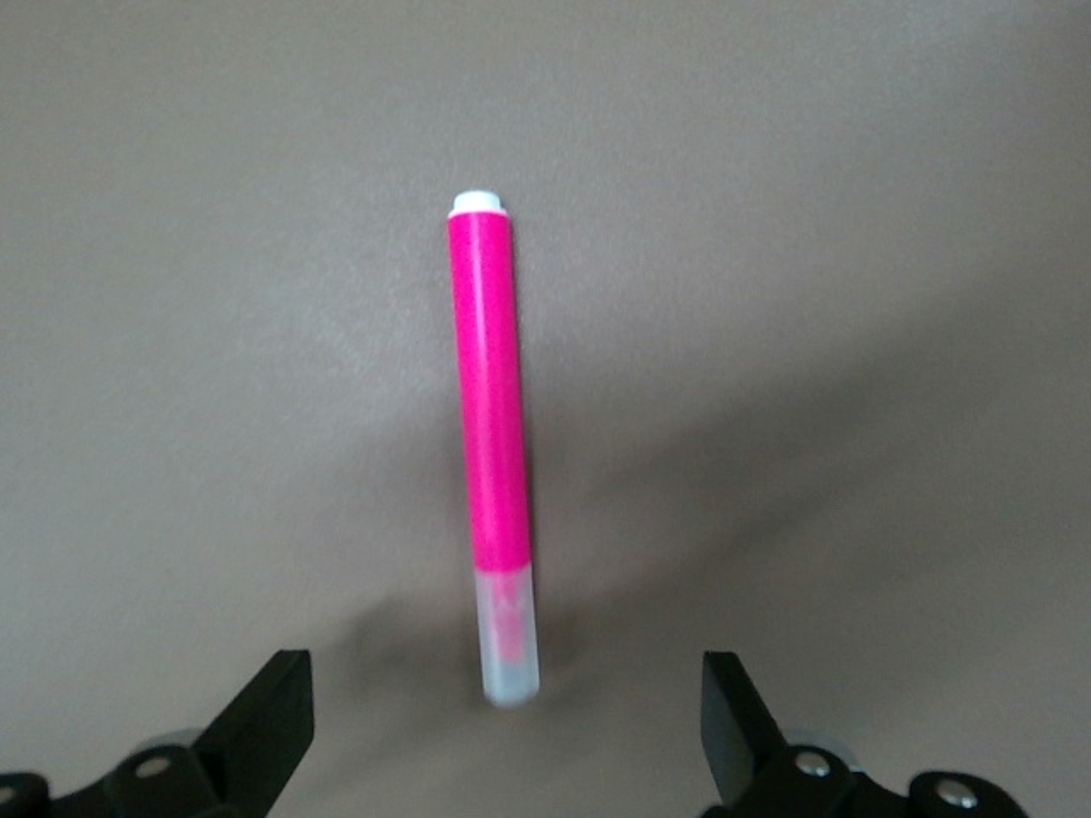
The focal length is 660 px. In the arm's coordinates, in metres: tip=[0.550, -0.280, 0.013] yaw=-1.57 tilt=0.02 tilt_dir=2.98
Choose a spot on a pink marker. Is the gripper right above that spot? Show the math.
Pink marker: at (479, 229)
Where the gripper would land: (509, 666)
Offset right in the picture ≈ -0.005 m
Offset up in the picture ≈ 0.106 m
Picture right, in the arm's axes = (cos(yaw), sin(yaw)) = (cos(-1.57), sin(-1.57)) = (0.001, -1.000)
Picture up, in the arm's axes = (-sin(yaw), cos(yaw)) = (1.000, 0.001)
Move = offset right × picture right + offset up × picture up = -0.005 × (0.001, -1.000) + 0.106 × (1.000, 0.001) = (0.106, 0.005) m
Goal = tip + move = (0.550, -0.280) + (0.106, 0.005) = (0.656, -0.275) m
Distance to move = √(0.106² + 0.005²) = 0.106 m
Lined up (within 0.02 m)? 0.106 ≥ 0.02, so no
